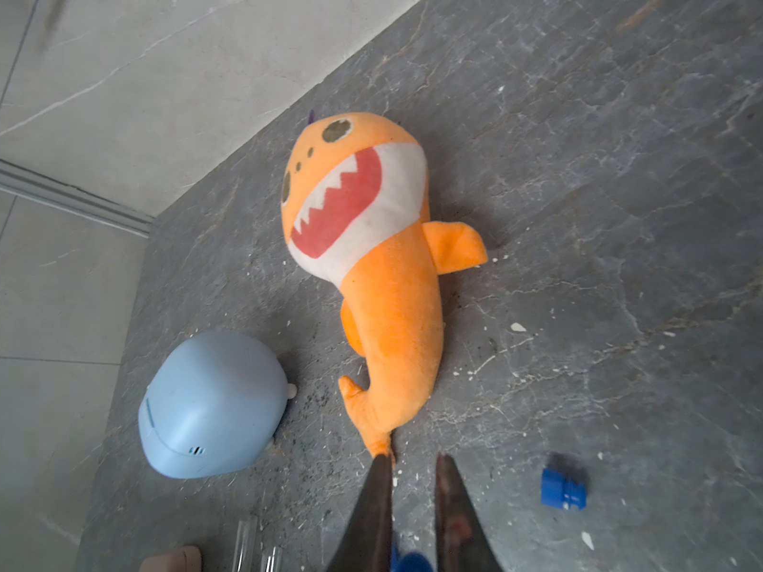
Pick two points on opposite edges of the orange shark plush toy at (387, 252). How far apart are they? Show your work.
Physical size ≈ 17.3 cm
Endpoints: (338, 115), (434, 381)
Apparent size = √((434 − 338)² + (381 − 115)²) = 283 px
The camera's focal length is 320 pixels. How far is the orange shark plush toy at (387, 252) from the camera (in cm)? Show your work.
Depth = focal length × physical size ÷ apparent size = 320 × 17.3 ÷ 283 = 19.6 cm
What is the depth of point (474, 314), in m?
0.221
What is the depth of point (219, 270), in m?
0.447
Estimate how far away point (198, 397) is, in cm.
23.1
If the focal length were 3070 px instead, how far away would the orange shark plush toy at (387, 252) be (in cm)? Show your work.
Depth = focal length × physical size ÷ apparent size = 3070 × 17.3 ÷ 283 = 187.7 cm
